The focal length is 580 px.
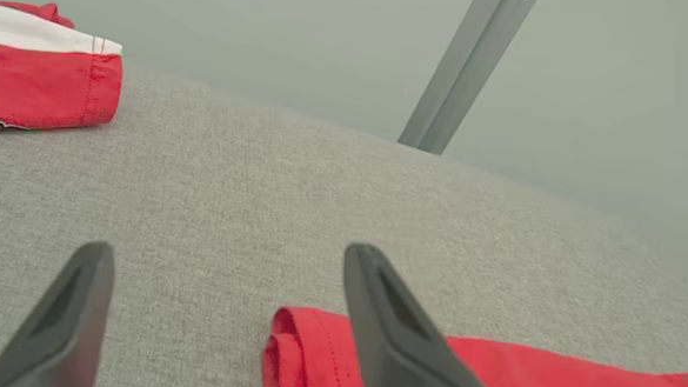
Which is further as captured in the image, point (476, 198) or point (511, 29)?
point (511, 29)

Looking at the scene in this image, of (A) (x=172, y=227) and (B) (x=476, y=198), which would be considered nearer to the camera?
(A) (x=172, y=227)

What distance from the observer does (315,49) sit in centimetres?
72.2

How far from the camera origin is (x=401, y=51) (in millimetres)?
745

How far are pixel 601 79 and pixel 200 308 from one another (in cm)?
69.3

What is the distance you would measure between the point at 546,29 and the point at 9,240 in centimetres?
68.1

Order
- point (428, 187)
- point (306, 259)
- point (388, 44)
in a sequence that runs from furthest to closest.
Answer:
point (388, 44) > point (428, 187) > point (306, 259)

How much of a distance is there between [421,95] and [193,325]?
0.600m

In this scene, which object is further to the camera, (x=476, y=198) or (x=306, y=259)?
(x=476, y=198)

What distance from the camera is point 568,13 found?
29.29 inches

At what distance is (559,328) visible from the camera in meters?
0.330

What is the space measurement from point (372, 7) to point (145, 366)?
0.590 m

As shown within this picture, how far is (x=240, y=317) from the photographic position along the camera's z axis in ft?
0.782

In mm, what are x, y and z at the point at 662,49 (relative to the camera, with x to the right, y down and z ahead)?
(366, -167, 779)

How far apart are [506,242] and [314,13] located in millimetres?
416

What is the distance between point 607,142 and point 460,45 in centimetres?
24.9

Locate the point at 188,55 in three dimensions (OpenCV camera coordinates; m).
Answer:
(-0.191, -0.172, 0.702)

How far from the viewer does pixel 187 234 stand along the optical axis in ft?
0.867

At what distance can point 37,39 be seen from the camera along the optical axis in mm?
296

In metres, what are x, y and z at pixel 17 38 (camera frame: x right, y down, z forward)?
(-0.177, -0.087, 0.291)

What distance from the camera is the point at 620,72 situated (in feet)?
2.590

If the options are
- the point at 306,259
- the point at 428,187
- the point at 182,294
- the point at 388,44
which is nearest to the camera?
the point at 182,294

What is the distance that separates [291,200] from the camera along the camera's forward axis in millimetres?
326
